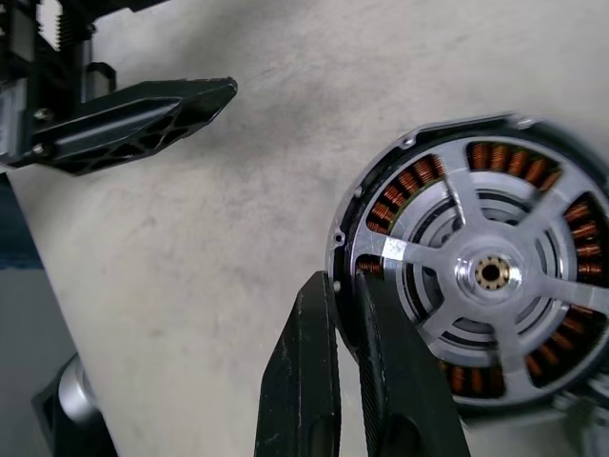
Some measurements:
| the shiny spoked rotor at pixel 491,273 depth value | 9 centimetres |
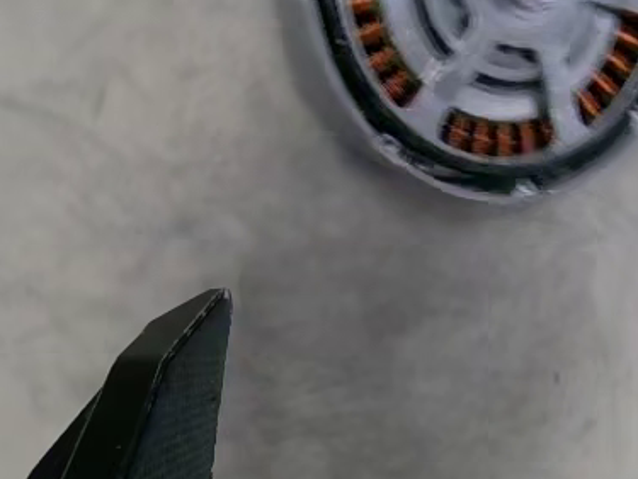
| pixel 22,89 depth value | 11 centimetres |
